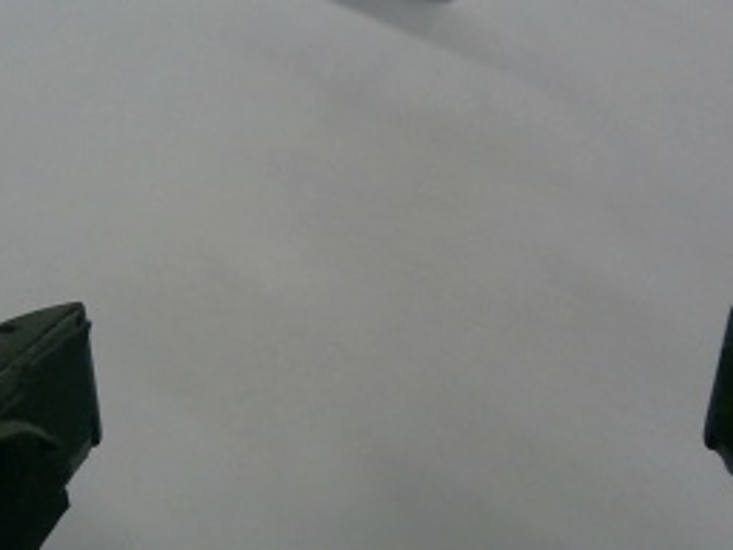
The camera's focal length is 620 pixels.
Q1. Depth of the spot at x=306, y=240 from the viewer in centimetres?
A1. It's roughly 19.3 centimetres from the lens.

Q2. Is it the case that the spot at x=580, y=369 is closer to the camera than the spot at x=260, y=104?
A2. Yes

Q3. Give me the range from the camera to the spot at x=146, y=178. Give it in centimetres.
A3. 20.3 centimetres from the camera.

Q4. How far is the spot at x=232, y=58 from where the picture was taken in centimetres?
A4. 22.8 centimetres or so.

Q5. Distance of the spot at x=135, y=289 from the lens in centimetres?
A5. Depth: 18.4 centimetres.

